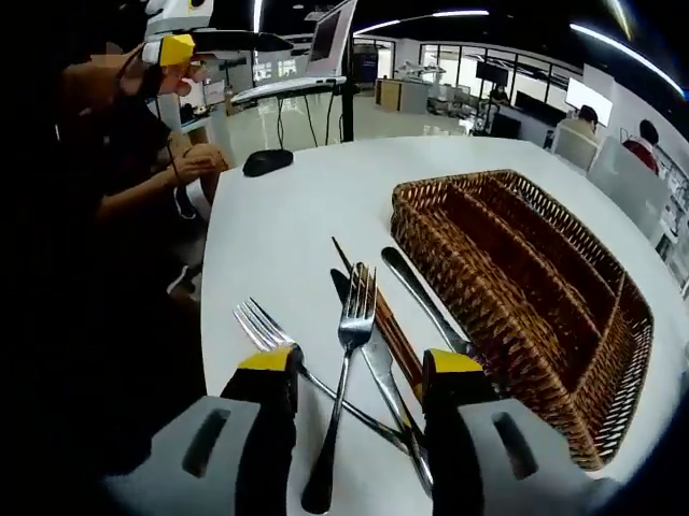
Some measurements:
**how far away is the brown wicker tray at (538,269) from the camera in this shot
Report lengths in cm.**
Approx. 16.3 centimeters.

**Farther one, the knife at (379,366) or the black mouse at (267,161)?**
The black mouse.

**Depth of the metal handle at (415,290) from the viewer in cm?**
Approx. 20.1 centimeters.

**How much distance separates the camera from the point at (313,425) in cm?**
Approx. 12.0 centimeters.

